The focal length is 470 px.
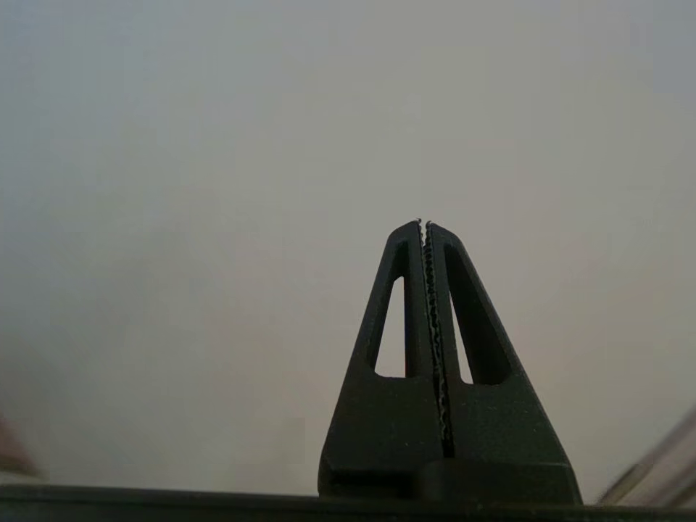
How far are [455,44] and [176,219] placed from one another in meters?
0.271

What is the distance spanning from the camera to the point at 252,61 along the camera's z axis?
0.322 m

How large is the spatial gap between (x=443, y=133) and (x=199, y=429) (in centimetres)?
53.4

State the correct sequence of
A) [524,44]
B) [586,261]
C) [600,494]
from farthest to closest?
[600,494] → [586,261] → [524,44]

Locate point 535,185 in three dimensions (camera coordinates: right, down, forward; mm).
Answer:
(144, -58, 349)

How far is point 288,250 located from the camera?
424 mm

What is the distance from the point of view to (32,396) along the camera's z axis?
65.3 cm

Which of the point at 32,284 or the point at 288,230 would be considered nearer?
the point at 288,230

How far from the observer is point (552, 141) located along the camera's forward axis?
1.065 ft

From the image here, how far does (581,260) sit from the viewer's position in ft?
1.268

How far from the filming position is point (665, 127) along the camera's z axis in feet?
1.005

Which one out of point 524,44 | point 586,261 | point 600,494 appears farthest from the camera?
point 600,494

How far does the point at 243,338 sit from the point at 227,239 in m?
0.136

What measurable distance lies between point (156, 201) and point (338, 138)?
0.172 metres

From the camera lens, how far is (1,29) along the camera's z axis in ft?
1.091

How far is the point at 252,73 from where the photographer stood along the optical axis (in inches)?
12.87

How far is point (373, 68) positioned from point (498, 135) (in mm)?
100

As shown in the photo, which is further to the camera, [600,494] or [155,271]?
[600,494]

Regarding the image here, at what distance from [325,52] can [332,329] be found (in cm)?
27.3

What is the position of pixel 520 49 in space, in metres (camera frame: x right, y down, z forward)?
(0.110, -0.135, 0.290)

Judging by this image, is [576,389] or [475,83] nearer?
[475,83]

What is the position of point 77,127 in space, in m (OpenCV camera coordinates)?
(-0.208, -0.103, 0.373)

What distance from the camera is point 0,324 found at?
551mm
